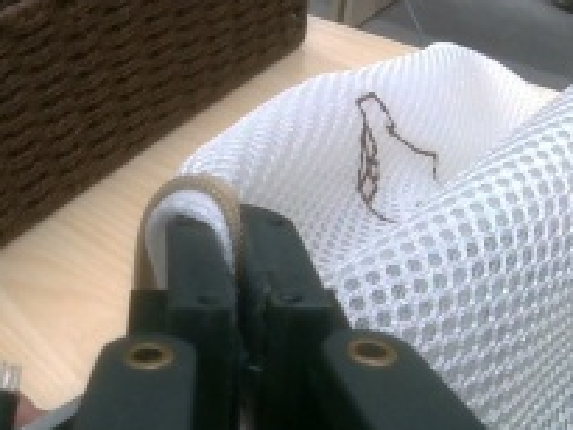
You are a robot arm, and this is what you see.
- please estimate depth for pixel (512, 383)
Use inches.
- About 5.3 inches.
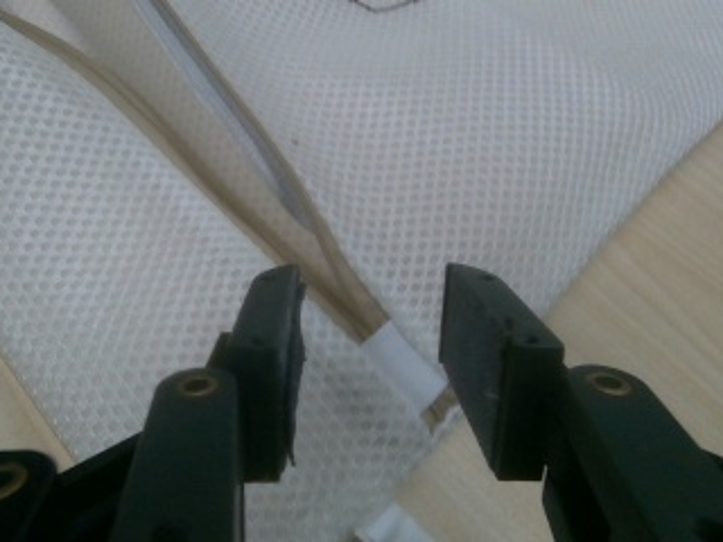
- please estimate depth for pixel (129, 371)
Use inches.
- About 4.2 inches.
